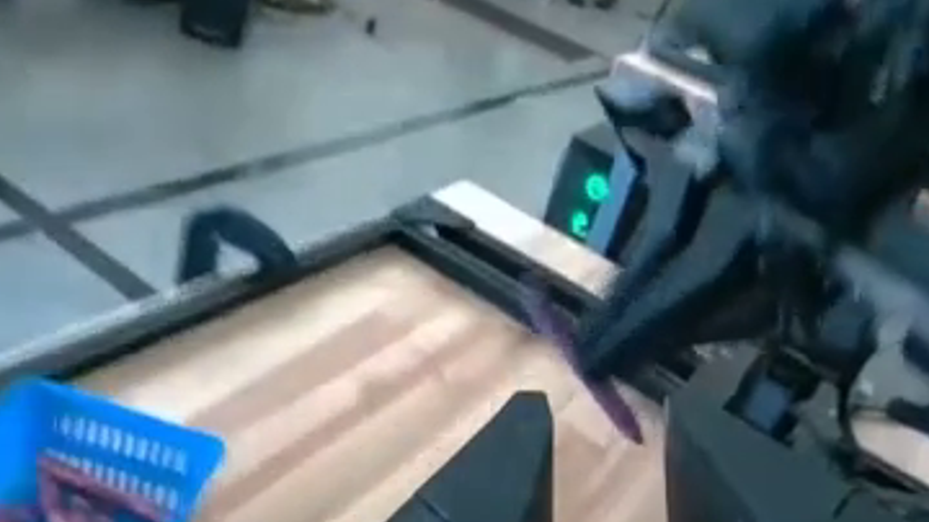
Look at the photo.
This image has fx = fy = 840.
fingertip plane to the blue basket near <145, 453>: 0.293m
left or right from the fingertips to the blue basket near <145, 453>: Left
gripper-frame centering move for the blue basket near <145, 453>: Left by 0.221m and down by 0.180m
